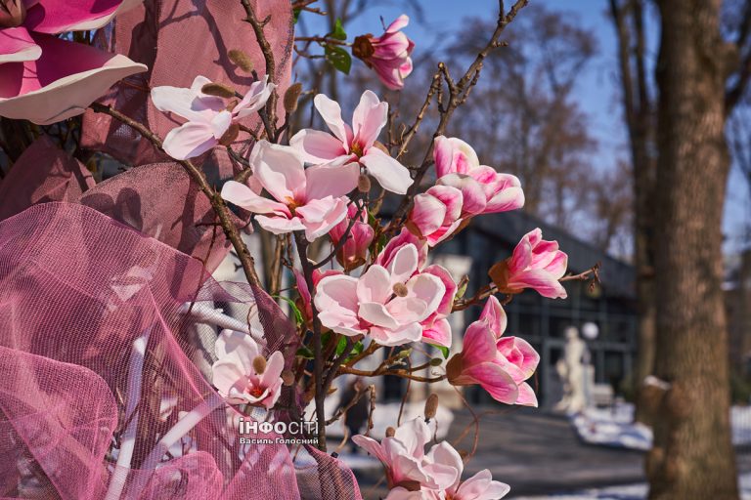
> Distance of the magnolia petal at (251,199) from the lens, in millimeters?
1231 mm
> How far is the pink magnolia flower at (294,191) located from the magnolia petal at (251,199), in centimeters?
5.0 cm
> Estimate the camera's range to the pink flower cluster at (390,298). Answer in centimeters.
126.3 cm
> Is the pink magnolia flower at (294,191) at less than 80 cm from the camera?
nope
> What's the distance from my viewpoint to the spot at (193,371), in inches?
50.6 in
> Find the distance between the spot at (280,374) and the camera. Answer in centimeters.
128.4 cm
